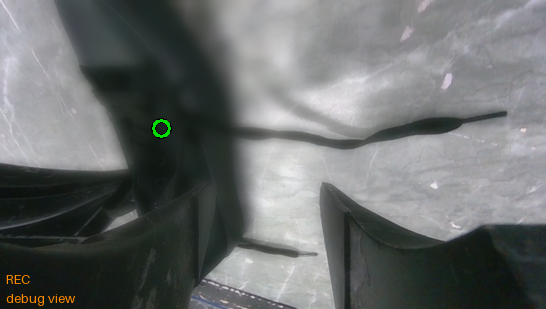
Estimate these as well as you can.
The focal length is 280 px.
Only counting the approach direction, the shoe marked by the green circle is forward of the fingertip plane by 48 mm.
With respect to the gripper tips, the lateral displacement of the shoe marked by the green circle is 71 mm left.
